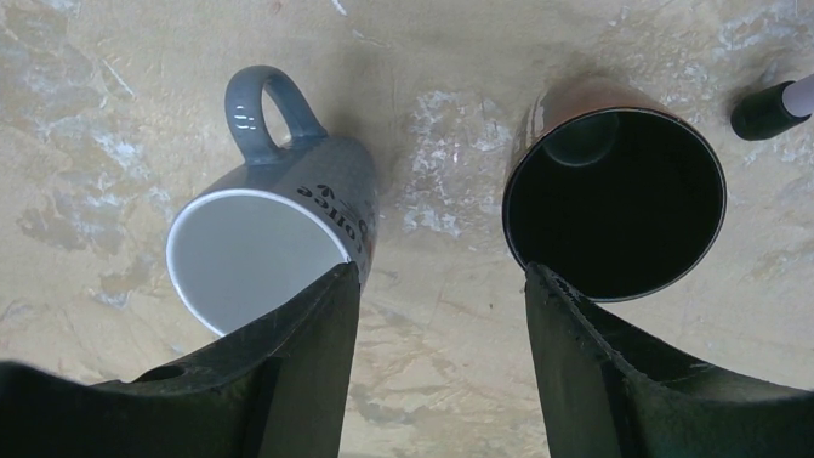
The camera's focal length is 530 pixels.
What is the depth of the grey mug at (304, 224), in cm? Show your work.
Actual size ≈ 5.8 cm
Opposite edges: (210, 187), (371, 252)
Size in pixels = √((371 - 210)² + (252 - 187)²) = 174 px
Distance from the camera = focal length × actual size / size in pixels = 530 × 5.8 / 174 = 17.7 cm
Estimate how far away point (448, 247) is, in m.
0.273
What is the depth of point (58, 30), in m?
0.238
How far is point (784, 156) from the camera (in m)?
0.235
